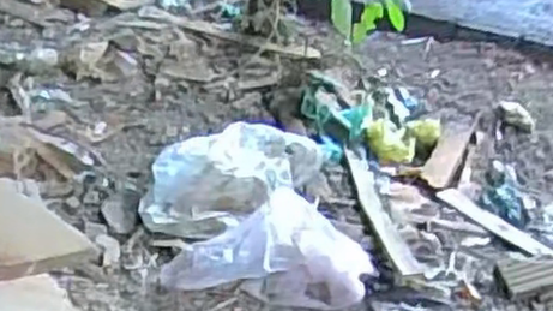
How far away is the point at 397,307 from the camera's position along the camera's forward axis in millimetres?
1302

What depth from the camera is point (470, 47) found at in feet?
7.244

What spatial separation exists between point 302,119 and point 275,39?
41.2 cm

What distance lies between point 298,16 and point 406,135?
1.866 ft

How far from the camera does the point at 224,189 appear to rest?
1519 millimetres

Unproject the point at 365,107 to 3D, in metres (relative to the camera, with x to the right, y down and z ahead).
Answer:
(0.195, -0.106, 1.915)

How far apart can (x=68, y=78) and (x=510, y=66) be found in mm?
1058

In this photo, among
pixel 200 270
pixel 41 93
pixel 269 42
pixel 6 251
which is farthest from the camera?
pixel 269 42

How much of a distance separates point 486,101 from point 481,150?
17.7 cm

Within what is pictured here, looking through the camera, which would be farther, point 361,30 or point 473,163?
point 361,30

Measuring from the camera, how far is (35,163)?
1.619 meters

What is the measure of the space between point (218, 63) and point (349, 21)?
340 millimetres

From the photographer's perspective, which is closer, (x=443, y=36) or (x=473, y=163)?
(x=473, y=163)

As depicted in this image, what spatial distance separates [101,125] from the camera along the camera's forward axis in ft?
6.216

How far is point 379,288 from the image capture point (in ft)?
4.504

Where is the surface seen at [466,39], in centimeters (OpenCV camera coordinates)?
(48.5, -29.8, 225.0)

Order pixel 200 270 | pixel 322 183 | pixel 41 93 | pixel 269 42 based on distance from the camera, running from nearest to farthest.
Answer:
pixel 200 270, pixel 322 183, pixel 41 93, pixel 269 42

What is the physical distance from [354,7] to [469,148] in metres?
0.468

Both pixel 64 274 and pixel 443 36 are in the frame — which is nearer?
pixel 64 274

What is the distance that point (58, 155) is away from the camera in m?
1.639

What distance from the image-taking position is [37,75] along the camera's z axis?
198.7cm

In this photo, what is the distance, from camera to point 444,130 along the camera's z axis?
185.7cm

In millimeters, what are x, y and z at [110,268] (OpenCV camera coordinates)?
(-265, 181, 1353)
